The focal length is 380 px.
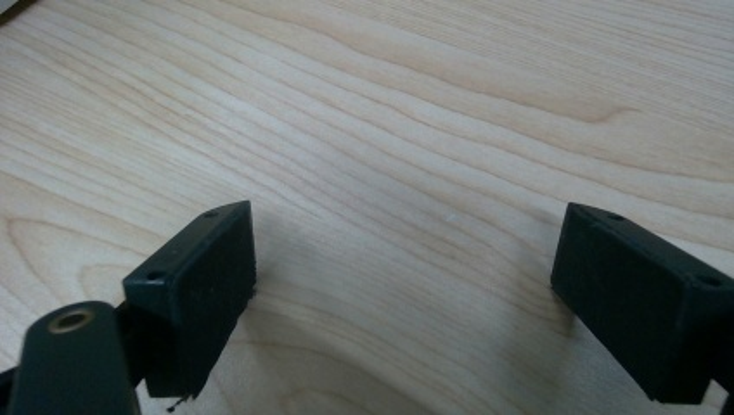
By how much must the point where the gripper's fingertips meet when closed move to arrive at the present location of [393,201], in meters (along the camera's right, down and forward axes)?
(-0.001, -0.008, 0.001)

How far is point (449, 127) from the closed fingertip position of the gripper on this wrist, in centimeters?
4.1

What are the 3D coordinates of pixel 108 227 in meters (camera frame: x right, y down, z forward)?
(-0.076, 0.006, 0.110)

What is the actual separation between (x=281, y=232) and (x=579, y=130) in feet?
0.34

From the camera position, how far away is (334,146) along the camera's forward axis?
0.12 meters

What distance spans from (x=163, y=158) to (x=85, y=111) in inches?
1.52

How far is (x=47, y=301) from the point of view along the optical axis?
3.96 inches

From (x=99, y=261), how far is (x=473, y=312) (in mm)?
104

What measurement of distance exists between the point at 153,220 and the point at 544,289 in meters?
0.11

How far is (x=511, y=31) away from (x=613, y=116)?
0.05 meters

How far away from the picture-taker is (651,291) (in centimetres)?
6.3

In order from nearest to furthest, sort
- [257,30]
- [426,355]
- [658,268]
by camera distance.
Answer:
[658,268] < [426,355] < [257,30]

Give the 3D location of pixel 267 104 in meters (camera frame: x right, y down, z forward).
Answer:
(-0.035, -0.036, 0.132)

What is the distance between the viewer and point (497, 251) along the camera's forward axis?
10.6 centimetres

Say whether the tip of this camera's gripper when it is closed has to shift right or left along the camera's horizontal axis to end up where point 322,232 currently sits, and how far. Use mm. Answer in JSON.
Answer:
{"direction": "left", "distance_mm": 21}

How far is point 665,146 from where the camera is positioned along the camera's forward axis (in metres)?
0.12

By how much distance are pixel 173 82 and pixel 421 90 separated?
0.296 ft

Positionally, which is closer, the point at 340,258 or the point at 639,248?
the point at 639,248

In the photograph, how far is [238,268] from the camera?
0.268 feet

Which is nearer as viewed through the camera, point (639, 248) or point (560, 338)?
point (639, 248)

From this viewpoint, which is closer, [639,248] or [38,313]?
[639,248]

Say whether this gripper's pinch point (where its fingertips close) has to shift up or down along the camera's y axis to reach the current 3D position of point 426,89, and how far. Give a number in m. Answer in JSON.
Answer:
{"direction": "up", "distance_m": 0.049}

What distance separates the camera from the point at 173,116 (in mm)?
130

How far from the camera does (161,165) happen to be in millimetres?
121

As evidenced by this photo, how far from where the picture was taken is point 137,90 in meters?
0.14

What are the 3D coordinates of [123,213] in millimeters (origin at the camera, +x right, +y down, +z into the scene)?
(-73, 2, 113)

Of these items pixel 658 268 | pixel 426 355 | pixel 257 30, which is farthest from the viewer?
pixel 257 30
